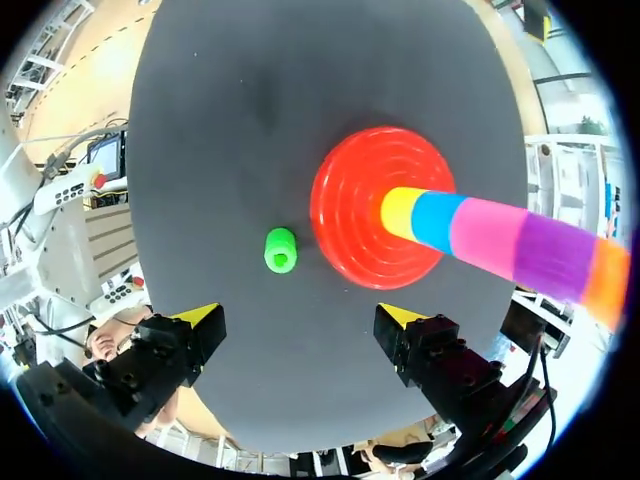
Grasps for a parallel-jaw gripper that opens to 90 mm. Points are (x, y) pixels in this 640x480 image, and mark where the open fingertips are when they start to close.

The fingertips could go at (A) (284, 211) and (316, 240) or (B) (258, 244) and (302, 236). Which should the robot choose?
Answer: B

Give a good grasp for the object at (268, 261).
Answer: [[255, 245], [306, 246]]

